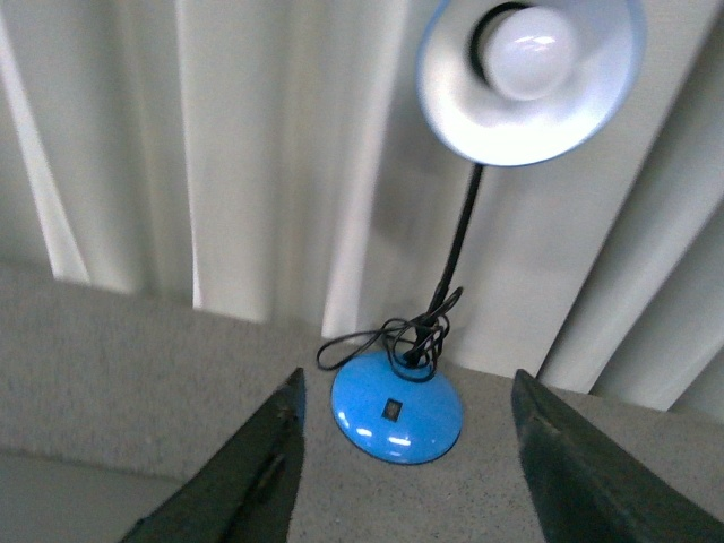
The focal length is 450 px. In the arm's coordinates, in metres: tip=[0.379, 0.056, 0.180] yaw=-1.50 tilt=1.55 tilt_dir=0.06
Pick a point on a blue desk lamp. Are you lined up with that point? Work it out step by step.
Blue desk lamp: pixel (522, 82)
Where the gripper would land if lowered straight down: below the image
Gap right in the image ≈ 0.075 m
Gap up in the image ≈ 0.202 m
Image right, in the arm's axes = (cos(yaw), sin(yaw)) = (cos(-1.50), sin(-1.50)) = (0.071, -0.997)
Image up, in the arm's axes = (-sin(yaw), cos(yaw)) = (0.997, 0.071)
Move = gap right × image right + gap up × image up = 0.075 × (0.071, -0.997) + 0.202 × (0.997, 0.071) = (0.207, -0.060) m
New position = tip + move = (0.379, 0.056) + (0.207, -0.060) = (0.586, -0.004) m
Length of the move = √(0.207² + (-0.060)²) = 0.216 m
Lined up (within 0.02 m)? 0.216 ≥ 0.02, so no
